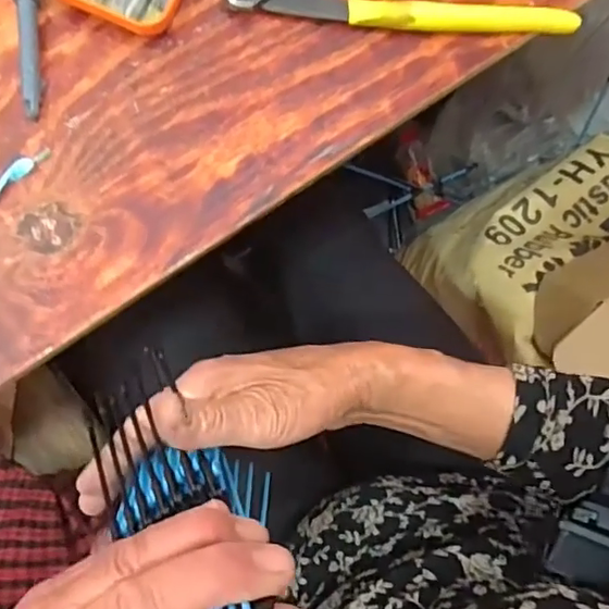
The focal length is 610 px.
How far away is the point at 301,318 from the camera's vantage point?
589 mm

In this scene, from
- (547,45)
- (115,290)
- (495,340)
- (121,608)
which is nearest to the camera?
(121,608)

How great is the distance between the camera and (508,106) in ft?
3.570

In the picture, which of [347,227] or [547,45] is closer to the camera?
[347,227]

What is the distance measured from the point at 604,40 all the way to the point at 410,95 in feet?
2.491

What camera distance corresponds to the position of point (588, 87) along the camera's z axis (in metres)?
1.027

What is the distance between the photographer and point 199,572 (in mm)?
187

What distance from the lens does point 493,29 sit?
37.4 centimetres

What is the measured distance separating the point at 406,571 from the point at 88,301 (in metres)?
0.235

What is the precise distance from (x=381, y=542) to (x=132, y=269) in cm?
24.6

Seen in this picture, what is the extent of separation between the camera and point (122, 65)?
35.2 centimetres

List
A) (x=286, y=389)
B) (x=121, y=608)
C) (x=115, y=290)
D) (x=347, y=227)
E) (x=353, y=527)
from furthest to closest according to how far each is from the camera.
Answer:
(x=347, y=227) > (x=353, y=527) > (x=115, y=290) > (x=286, y=389) > (x=121, y=608)

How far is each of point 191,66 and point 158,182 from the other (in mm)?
72

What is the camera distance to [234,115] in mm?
354

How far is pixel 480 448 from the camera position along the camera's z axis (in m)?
0.336

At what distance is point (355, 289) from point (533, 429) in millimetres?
295

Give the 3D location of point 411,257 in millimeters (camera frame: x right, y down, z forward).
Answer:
(178, -78, 1031)

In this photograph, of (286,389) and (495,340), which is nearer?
(286,389)

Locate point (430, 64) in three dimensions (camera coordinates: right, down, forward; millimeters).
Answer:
(74, -141, 368)

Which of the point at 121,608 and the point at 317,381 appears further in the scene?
the point at 317,381

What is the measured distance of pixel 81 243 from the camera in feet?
1.095

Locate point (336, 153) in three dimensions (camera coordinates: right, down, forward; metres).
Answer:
(0.018, -0.087, 0.356)
